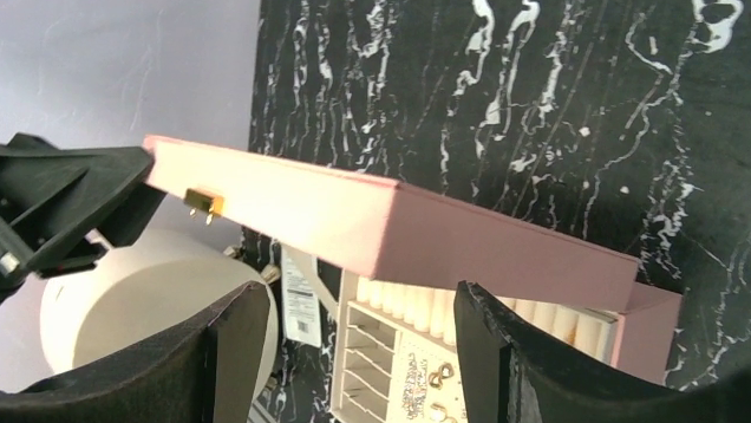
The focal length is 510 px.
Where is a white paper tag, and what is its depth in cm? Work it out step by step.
Location: (301, 307)
Edges: (299, 269), (303, 343)
Size in the image = sqrt((303 - 299)**2 + (343 - 269)**2) = 74 px
Real size ~ 9.3 cm
Distance from the camera = focal length * real size / size in the image = 510 * 9.3 / 74 = 64.1 cm
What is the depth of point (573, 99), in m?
0.352
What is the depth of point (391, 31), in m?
0.490
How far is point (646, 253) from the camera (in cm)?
32.0
